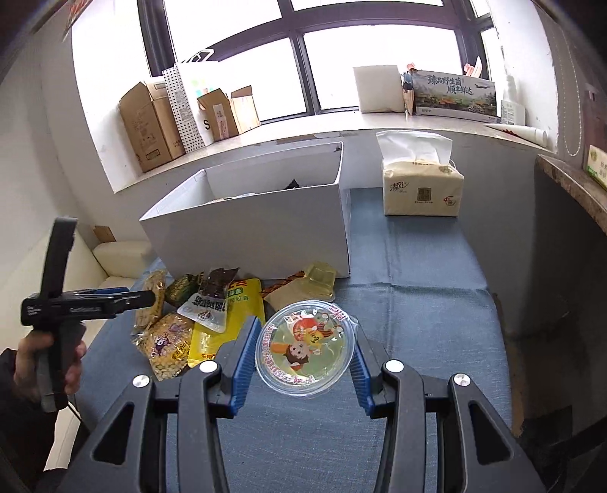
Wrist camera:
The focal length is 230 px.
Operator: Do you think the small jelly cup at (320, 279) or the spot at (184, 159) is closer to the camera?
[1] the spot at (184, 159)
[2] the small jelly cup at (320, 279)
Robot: [2] the small jelly cup at (320, 279)
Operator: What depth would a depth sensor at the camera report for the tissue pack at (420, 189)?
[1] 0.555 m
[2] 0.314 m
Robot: [2] 0.314 m
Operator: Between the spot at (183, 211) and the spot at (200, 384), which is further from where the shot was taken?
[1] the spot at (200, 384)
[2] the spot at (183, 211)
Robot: [2] the spot at (183, 211)
